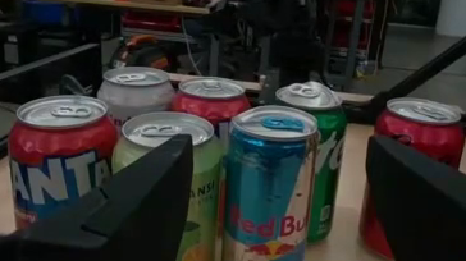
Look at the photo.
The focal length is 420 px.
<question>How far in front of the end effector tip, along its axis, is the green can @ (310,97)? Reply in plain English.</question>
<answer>About 20.2 centimetres, forward only.</answer>
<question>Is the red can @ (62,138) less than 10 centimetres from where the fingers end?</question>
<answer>no</answer>
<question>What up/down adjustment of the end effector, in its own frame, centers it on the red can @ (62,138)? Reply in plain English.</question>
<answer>The up/down offset of the red can @ (62,138) from the tool axis, in the tool frame, is 5.9 centimetres down.</answer>
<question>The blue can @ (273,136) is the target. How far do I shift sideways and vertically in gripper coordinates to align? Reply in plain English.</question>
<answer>The sideways and vertical offset from the gripper's axis to the blue can @ (273,136) is 0.4 centimetres to the right and 4.8 centimetres down.</answer>
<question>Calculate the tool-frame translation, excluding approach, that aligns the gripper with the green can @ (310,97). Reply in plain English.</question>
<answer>It's 3.9 centimetres to the right and 6.4 centimetres down in the gripper's frame.</answer>
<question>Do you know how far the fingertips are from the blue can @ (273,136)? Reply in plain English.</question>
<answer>My estimate: 11.7 centimetres.</answer>
